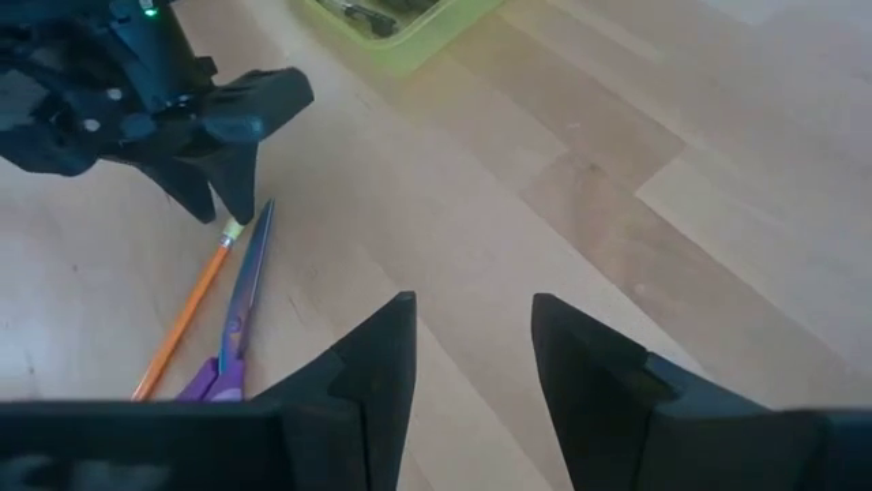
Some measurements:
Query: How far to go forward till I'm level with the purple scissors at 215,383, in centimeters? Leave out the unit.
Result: 11.7
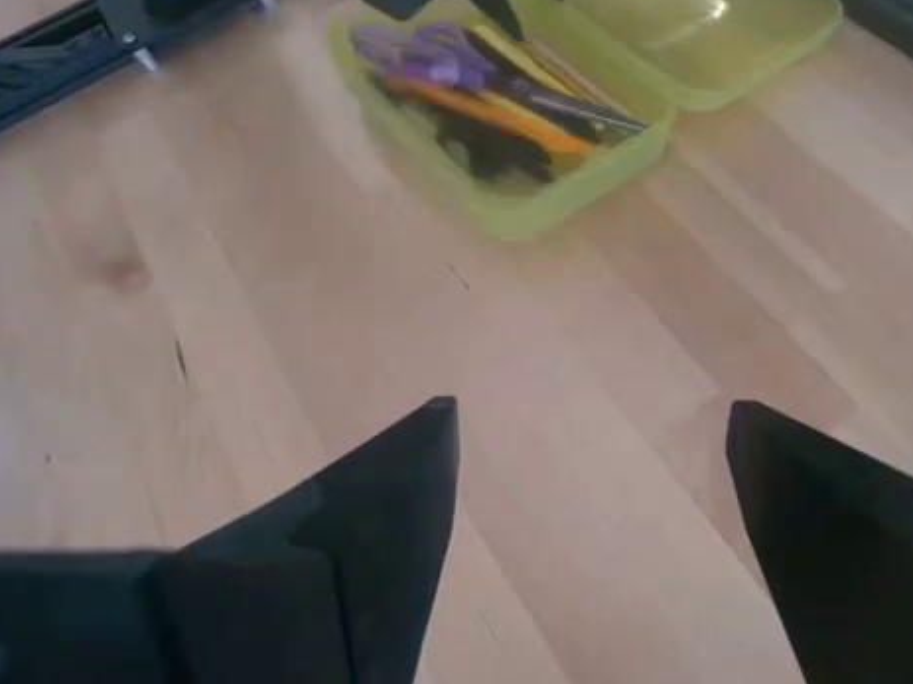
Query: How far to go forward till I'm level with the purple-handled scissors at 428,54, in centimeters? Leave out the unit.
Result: 40.0
